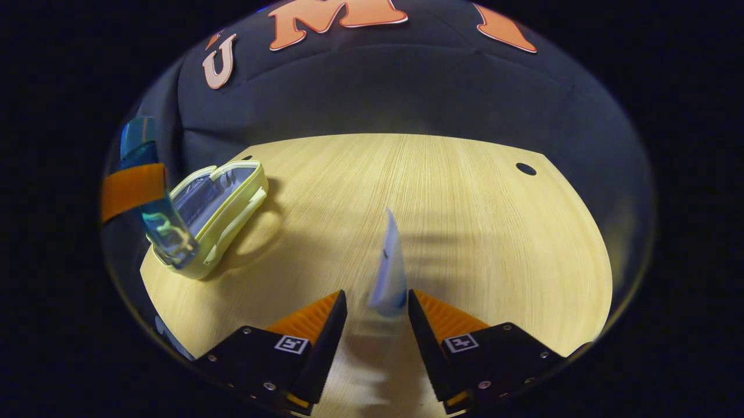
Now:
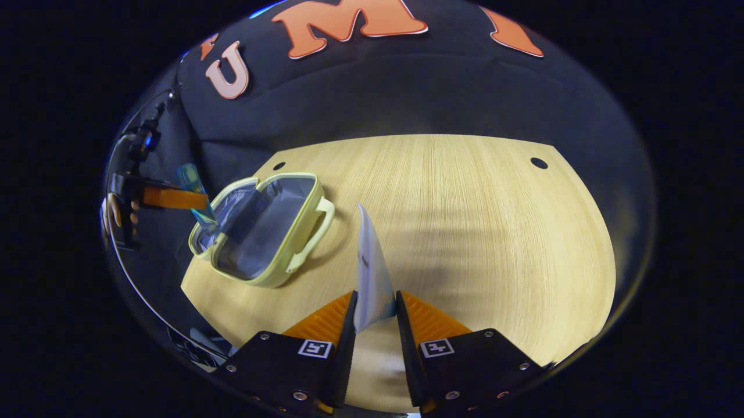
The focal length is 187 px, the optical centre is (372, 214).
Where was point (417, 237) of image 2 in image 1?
[355, 242]
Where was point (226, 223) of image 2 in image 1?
[179, 212]
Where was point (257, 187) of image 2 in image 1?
[211, 175]
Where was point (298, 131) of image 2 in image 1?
[269, 124]
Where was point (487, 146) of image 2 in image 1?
[466, 148]
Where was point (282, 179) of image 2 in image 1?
[236, 169]
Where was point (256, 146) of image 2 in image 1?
[231, 138]
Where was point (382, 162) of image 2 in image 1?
[342, 158]
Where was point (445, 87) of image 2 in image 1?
[422, 81]
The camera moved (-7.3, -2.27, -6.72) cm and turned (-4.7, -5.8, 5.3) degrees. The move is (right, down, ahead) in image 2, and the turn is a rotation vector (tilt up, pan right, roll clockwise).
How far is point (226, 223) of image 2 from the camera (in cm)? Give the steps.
In image 1: (179, 212)
Lens distortion: too large to triangulate
Depth by eye ≈ 34.5 cm
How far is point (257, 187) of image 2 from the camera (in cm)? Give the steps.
In image 1: (211, 175)
Lens distortion: too large to triangulate
Depth by eye ≈ 42.5 cm
